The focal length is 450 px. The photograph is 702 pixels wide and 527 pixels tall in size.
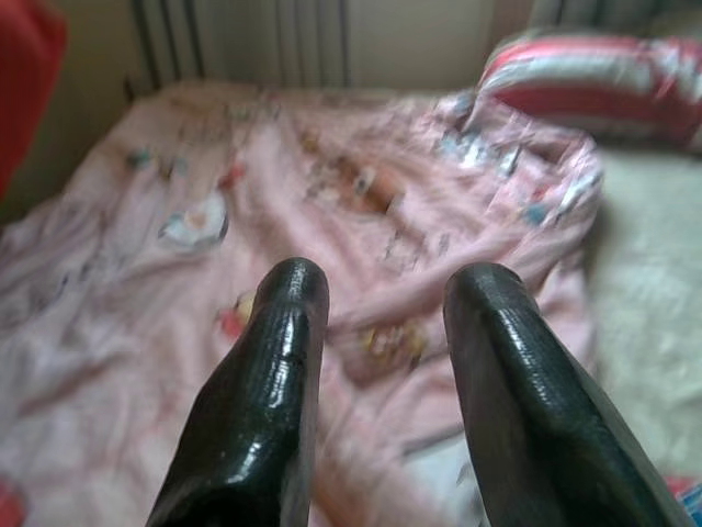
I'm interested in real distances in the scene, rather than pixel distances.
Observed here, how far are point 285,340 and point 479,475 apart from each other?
44 mm

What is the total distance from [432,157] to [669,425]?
58.5 centimetres

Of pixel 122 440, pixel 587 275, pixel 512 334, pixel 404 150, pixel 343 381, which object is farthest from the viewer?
pixel 404 150

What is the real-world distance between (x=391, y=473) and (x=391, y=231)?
42.6cm

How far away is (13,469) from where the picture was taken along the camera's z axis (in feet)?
1.111

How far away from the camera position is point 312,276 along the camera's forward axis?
3.86 inches

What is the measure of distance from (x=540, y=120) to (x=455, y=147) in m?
0.241

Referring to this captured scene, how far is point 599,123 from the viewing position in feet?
3.101

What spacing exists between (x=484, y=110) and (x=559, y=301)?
0.578 metres

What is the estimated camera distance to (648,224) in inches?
27.74

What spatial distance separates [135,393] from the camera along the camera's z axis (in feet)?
1.332

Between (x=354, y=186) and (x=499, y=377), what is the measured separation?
71.1cm

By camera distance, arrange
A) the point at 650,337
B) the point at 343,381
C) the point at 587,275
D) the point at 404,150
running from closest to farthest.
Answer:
the point at 343,381 → the point at 650,337 → the point at 587,275 → the point at 404,150

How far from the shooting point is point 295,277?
0.309ft

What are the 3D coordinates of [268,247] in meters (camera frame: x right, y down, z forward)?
(-0.116, -0.020, 0.597)

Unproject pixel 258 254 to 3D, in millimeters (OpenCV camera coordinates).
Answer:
(-128, -11, 592)

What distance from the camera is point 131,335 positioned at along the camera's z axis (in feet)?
1.490

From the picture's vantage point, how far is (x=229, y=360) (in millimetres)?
67

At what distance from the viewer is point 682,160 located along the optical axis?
0.889 m

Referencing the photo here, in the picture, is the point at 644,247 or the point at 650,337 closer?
the point at 650,337

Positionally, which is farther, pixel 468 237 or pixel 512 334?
pixel 468 237

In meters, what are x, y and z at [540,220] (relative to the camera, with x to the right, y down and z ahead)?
(0.256, -0.058, 0.606)

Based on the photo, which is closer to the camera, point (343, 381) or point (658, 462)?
point (343, 381)
